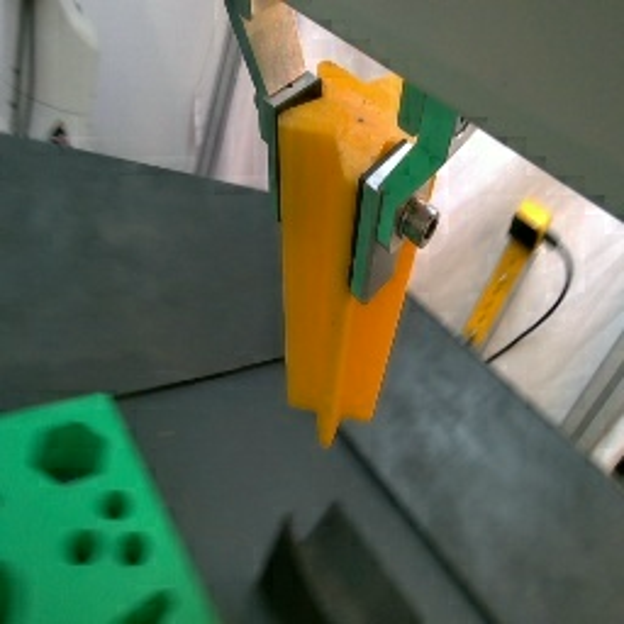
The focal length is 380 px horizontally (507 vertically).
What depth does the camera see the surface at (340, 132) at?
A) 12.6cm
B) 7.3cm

A) 12.6cm

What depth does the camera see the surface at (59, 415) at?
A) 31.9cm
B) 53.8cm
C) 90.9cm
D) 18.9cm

A) 31.9cm

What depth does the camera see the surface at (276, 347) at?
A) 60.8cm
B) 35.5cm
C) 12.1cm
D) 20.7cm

A) 60.8cm

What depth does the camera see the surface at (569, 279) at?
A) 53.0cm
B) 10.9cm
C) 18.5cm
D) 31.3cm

A) 53.0cm

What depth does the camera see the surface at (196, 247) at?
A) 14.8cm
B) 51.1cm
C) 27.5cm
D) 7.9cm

B) 51.1cm

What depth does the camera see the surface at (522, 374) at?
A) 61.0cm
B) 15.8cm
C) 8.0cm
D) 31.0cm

A) 61.0cm

